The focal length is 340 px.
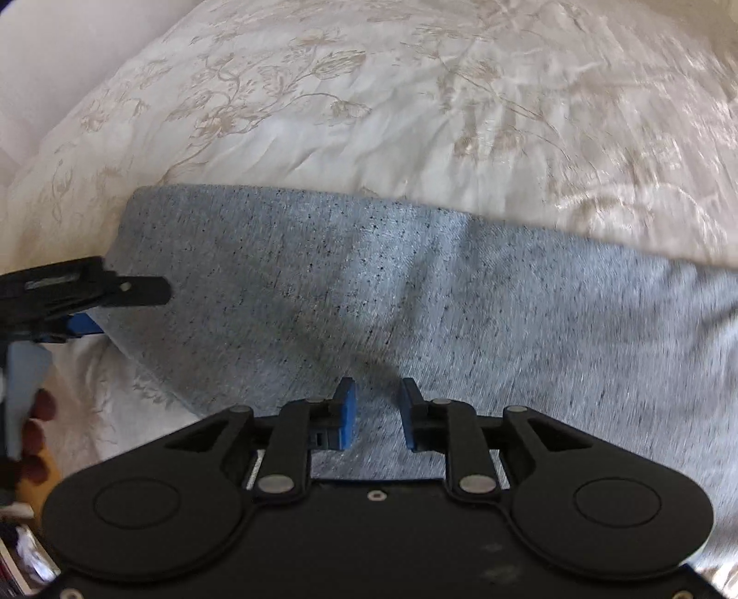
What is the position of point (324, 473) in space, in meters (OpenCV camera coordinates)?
(-0.024, 0.073, 0.139)

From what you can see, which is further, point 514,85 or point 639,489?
point 514,85

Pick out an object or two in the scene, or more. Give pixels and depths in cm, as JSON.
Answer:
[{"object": "cream bedspread", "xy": [369, 101], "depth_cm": 23.6}]

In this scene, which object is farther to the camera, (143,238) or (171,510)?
(143,238)

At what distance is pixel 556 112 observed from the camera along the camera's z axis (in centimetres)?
20.7

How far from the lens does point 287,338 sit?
0.16 m

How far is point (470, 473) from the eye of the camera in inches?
2.39

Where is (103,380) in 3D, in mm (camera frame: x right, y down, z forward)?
(-196, 51, 185)

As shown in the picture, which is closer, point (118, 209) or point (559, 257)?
point (559, 257)

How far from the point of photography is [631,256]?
16.1cm

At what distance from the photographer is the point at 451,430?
0.08m

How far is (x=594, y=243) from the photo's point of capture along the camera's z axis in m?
0.17

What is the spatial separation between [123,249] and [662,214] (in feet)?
1.28

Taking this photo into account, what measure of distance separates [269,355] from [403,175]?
133mm

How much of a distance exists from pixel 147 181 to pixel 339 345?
0.830 ft

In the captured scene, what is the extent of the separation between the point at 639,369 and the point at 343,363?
0.495 feet

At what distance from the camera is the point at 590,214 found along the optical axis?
175 mm

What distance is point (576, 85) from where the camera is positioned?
215mm
